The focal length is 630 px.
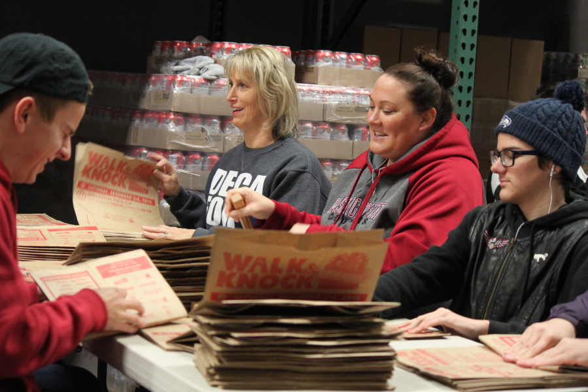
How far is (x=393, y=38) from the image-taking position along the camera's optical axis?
15.5 feet

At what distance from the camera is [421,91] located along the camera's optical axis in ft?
7.59

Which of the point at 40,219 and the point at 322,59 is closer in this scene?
the point at 40,219

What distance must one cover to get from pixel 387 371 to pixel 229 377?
0.29 meters

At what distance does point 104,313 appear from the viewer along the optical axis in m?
1.25

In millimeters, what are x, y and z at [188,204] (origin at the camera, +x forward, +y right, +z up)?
(2973, -495, -41)

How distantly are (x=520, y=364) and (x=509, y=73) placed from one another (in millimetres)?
3860

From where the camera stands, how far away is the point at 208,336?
1133 millimetres

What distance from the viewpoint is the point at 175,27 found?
5.98 m

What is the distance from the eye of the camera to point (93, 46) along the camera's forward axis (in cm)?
580

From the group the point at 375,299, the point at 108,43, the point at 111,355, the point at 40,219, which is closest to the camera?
the point at 111,355

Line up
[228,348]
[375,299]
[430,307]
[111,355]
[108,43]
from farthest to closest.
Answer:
[108,43]
[430,307]
[375,299]
[111,355]
[228,348]

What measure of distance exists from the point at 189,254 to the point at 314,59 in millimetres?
2560

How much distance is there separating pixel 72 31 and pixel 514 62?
380 centimetres

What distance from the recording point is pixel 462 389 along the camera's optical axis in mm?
1170

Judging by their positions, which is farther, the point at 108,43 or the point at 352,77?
the point at 108,43

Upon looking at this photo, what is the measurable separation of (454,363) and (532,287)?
53 centimetres

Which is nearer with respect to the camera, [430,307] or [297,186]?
[430,307]

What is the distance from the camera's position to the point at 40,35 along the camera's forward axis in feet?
4.11

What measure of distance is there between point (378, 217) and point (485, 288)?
19.2 inches

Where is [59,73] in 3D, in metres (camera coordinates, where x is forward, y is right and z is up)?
(1.24, -0.46, 0.24)

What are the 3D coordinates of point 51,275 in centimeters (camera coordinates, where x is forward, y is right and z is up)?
(142, -54, -18)

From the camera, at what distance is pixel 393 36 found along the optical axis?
15.5ft
